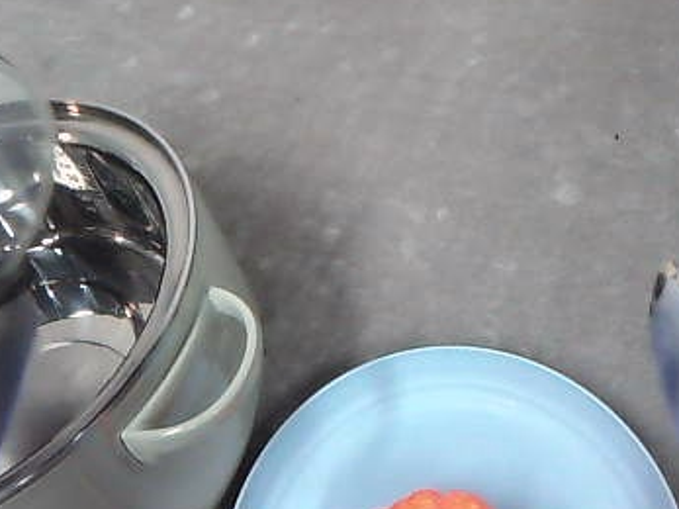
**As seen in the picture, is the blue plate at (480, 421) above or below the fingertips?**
Below

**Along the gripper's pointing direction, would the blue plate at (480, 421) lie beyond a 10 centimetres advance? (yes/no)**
Yes

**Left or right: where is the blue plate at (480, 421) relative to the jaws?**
Right

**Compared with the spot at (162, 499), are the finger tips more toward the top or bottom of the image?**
Top

